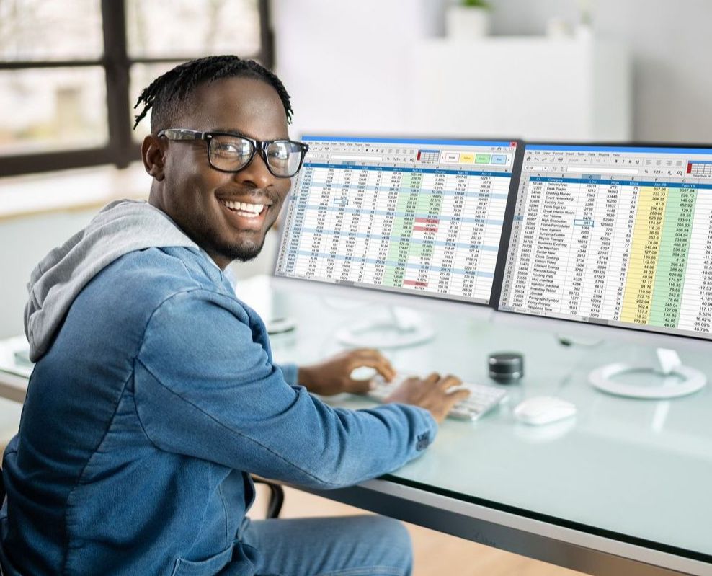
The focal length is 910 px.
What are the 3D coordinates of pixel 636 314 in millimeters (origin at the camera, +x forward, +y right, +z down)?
(1581, 485, 46)

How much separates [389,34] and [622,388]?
2990 mm

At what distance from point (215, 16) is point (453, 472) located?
11.1ft

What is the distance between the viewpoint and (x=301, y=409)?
4.02ft

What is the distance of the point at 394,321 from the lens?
216cm

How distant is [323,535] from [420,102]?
2.87 metres

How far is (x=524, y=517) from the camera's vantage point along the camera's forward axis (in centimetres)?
123

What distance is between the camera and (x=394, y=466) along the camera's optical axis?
135 centimetres

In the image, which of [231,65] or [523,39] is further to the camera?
[523,39]

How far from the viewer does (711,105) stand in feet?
12.6

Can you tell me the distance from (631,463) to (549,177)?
0.57 m

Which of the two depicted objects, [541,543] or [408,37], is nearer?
[541,543]

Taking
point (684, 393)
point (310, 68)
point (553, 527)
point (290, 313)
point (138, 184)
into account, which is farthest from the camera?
point (310, 68)

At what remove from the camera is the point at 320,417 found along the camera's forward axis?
1.26 m

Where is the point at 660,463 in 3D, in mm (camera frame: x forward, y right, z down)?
(1373, 457, 264)

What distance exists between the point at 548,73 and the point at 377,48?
906 millimetres

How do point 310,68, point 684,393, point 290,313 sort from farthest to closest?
point 310,68
point 290,313
point 684,393

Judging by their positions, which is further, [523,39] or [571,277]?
[523,39]

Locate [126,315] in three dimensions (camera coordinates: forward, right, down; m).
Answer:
(1.13, -0.28, 0.03)

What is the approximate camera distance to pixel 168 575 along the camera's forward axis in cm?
121

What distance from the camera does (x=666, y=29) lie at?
12.7 ft

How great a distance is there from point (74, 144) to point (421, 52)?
155 cm

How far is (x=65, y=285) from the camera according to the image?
1.25 metres
